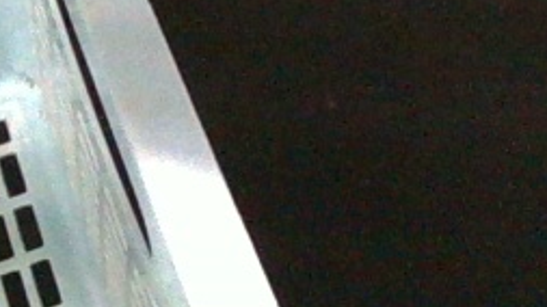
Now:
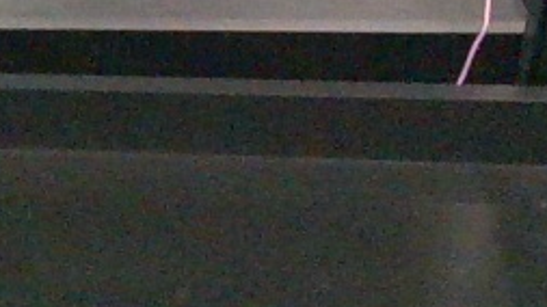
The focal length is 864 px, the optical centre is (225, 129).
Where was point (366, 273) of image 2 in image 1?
[539, 82]
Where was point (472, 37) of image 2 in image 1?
out of view
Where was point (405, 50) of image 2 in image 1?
out of view
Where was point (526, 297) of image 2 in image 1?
out of view
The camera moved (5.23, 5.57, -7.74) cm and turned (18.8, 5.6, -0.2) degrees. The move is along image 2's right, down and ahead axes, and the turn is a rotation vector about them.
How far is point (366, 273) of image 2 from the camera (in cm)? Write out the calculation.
Match in image 1: (539, 82)
Lens distortion: small
Without the rotation = (539, 82) rotated by (-18.8, -5.6, 0.2) degrees = (455, 370)
Shift in y = 370 - 273 = 97 px
Pixels from centre = 370 - 129 = 241 px
Depth = (focal length * move down - pixels from centre * move ahead) / shift = (864 * 5.57 - 241 * (-7.74)) / 97 = (4812.48 - (-1865.34)) / 97 = 6677.82 / 97 = 68.8 cm
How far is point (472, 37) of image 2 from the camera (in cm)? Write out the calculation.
Match in image 1: out of view, so can't triangulate
Depth ~ 85.4 cm
